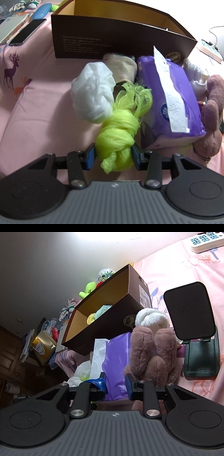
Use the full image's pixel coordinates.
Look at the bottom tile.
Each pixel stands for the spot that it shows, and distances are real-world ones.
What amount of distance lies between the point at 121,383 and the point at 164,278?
0.378m

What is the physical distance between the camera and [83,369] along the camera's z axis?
13.99 inches

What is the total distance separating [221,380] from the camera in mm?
140

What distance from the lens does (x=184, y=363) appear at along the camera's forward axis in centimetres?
21.6

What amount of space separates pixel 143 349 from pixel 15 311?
1.830m

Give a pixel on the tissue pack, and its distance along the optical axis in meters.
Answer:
(116, 352), 0.279 meters

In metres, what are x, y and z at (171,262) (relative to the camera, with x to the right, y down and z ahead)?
(0.231, -0.322, 0.395)

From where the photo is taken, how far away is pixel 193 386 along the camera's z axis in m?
0.187

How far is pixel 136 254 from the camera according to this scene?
1.858 feet

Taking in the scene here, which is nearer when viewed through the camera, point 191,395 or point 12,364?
point 191,395

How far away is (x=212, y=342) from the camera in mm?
188

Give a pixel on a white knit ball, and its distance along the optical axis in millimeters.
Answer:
(151, 318), 233 millimeters

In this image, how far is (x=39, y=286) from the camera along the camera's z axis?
902 mm

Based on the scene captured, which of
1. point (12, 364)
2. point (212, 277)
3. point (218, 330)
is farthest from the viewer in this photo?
point (12, 364)

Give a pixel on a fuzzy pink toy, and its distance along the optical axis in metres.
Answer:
(152,356), 0.200 metres

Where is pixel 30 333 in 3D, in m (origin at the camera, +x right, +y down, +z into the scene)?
(-0.897, -0.114, 1.218)

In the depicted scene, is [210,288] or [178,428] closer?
[178,428]

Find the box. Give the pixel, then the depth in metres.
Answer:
(109, 321), 0.331 metres

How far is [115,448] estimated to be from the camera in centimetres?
3.5

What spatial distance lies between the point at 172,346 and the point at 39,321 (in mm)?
1639

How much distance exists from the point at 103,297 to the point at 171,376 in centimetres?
42.5
